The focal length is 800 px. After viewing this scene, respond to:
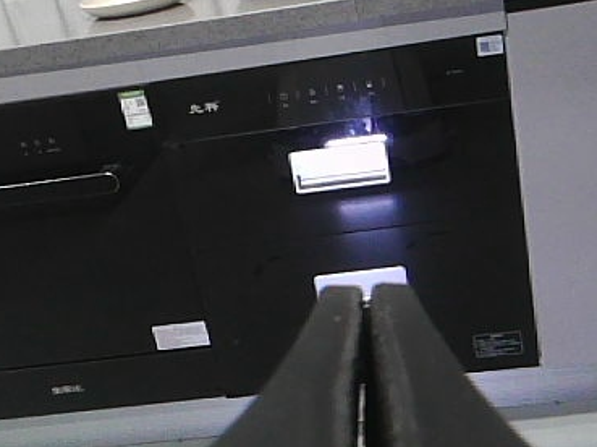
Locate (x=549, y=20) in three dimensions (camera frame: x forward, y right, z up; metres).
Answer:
(1.175, 0.382, 0.309)

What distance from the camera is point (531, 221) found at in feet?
4.367

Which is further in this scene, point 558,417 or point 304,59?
point 558,417

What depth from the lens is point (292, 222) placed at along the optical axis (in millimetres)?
1395

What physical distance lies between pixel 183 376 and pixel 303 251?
14.13 inches

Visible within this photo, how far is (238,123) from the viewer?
132.6 centimetres

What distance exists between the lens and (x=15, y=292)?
1525 mm

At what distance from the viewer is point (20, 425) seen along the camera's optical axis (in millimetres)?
1675

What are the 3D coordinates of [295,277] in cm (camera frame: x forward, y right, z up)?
(144.4, -0.4, -9.6)

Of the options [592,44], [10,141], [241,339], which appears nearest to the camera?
[592,44]

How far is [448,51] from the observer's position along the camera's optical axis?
1222mm

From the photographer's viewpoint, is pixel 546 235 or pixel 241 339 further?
pixel 241 339

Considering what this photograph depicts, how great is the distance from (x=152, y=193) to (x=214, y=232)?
0.124 metres

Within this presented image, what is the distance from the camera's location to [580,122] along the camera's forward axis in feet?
4.071

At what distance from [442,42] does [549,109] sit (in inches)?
7.99

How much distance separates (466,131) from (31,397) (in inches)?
38.60

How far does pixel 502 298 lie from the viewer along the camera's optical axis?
1.409m

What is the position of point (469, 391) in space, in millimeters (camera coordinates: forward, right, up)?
(86, 18, -18)

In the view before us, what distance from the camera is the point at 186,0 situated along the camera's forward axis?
1.470 m

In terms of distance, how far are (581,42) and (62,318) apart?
103.5cm

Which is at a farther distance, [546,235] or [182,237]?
[182,237]

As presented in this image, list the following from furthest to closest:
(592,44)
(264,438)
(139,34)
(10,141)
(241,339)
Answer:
(241,339) → (10,141) → (139,34) → (592,44) → (264,438)

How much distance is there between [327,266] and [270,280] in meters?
0.107
